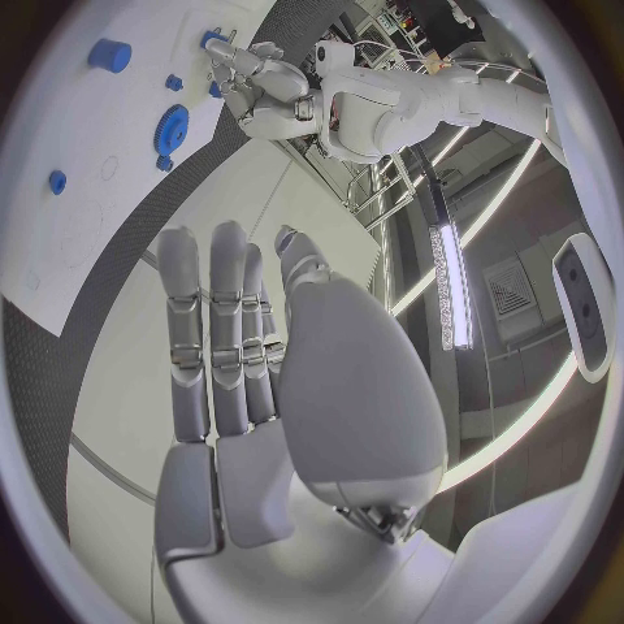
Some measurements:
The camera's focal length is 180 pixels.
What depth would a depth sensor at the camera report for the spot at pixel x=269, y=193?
From the viewpoint of this photo, the spot at pixel x=269, y=193 is 102cm away.
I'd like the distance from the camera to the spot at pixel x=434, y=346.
The range from the camera to the spot at pixel x=434, y=346 is 186cm.
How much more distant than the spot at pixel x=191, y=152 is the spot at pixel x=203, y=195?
The range offset of the spot at pixel x=203, y=195 beyond the spot at pixel x=191, y=152 is 56cm.
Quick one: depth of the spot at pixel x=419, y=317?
The spot at pixel x=419, y=317 lies at roughly 217cm from the camera.
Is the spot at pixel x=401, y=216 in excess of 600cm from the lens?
no
